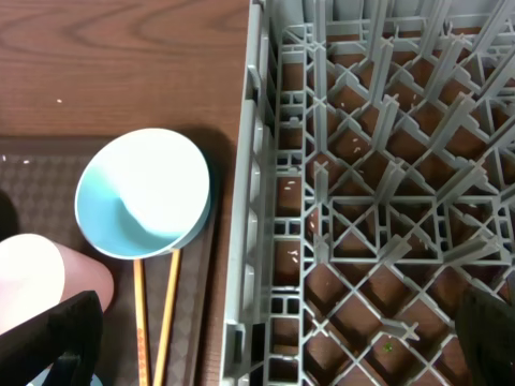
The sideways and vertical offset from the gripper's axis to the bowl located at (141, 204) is 0.14 m left and 0.08 m down.
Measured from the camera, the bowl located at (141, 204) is 0.34 m away.
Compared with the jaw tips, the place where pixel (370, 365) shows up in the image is lower.
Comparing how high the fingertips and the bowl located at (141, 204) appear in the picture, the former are lower.
